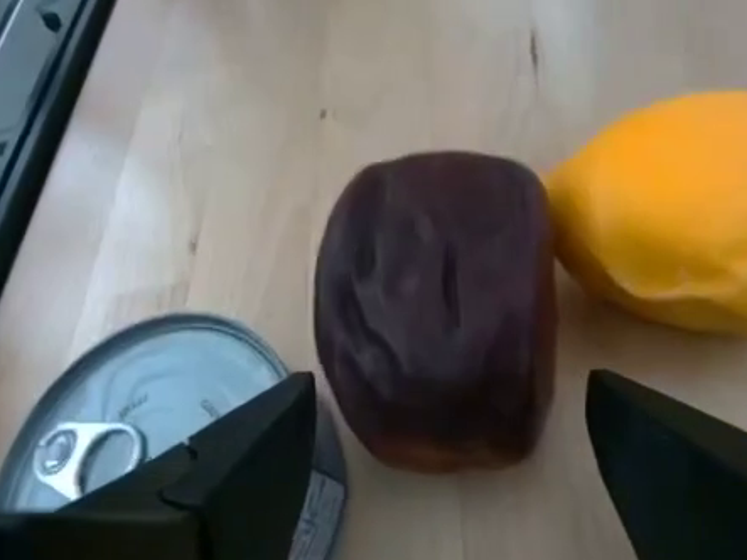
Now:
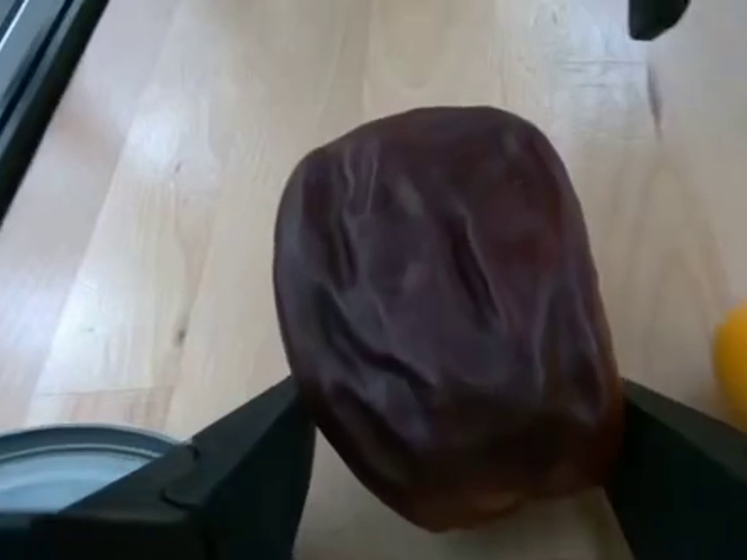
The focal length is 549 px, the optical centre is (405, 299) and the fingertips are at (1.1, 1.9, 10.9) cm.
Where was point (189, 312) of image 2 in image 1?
[198, 232]
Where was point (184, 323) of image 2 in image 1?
[195, 238]
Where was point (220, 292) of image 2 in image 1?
[219, 217]
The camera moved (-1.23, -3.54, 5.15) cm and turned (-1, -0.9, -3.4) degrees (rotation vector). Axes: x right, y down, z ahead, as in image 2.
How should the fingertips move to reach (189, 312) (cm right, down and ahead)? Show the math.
In image 1: (198, 232)
Lens distortion: small
Without the rotation = (198, 232) rotated by (1, 0.9, 3.4) degrees = (212, 211)
Disparity in y = 211 − 312 = -101 px
Pixels from centre = 211 − 299 = -88 px
Depth = (focal length × move down − pixels from centre × move ahead) / disparity = (549 × (-3.54) − (-88) × 5.15) / (-101) = (-1943.46 − (-453.2)) / (-101) = -1490.26 / (-101) = 14.8 cm
Right of the camera = (x − centre x) × depth / focal length = (189 − 405) × 14.8 / 549 = -5.8 cm
Down from the camera = (y − centre y) × depth / focal length = (312 − 299) × 14.8 / 549 = 0.4 cm
Offset = (right, down, depth) − fingertips = (-5.8, 0.4, 14.8) − (1.1, 1.9, 10.9) = (-6.9, -1.5, 3.9) cm
Between the fingers? no
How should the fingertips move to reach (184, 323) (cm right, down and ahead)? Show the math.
In image 1: (195, 238)
Lens distortion: small
Without the rotation = (195, 238) rotated by (1, 0.9, 3.4) degrees = (209, 217)
Disparity in y = 217 − 323 = -106 px
Pixels from centre = 217 − 299 = -82 px
Depth = (focal length × move down − pixels from centre × move ahead) / disparity = (549 × (-3.54) − (-82) × 5.15) / (-106) = (-1943.46 − (-422.3)) / (-106) = -1521.16 / (-106) = 14.4 cm
Right of the camera = (x − centre x) × depth / focal length = (184 − 405) × 14.4 / 549 = -5.8 cm
Down from the camera = (y − centre y) × depth / focal length = (323 − 299) × 14.4 / 549 = 0.6 cm
Offset = (right, down, depth) − fingertips = (-5.8, 0.6, 14.4) − (1.1, 1.9, 10.9) = (-6.9, -1.3, 3.5) cm
Between the fingers? no
